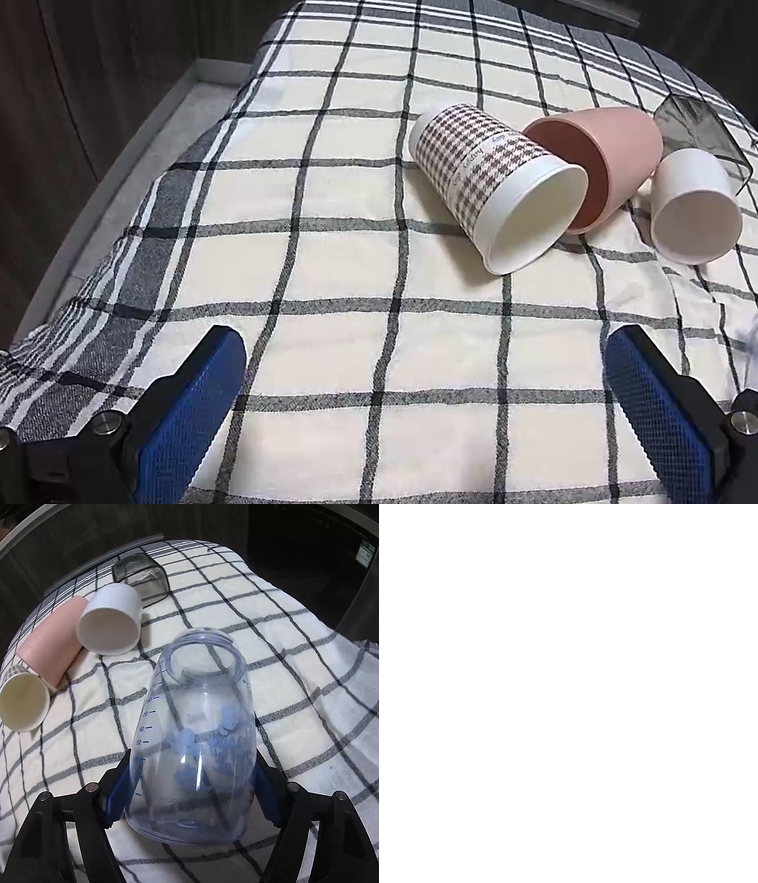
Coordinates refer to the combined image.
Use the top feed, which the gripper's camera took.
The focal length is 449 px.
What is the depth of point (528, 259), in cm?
26.2
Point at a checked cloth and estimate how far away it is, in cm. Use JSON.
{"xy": [358, 293], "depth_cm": 22.8}
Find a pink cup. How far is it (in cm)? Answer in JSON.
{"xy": [606, 154], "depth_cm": 23.7}
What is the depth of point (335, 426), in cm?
17.9
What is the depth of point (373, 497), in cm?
16.0
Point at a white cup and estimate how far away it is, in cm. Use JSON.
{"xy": [697, 209], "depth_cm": 26.1}
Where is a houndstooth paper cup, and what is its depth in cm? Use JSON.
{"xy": [493, 184], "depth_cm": 22.2}
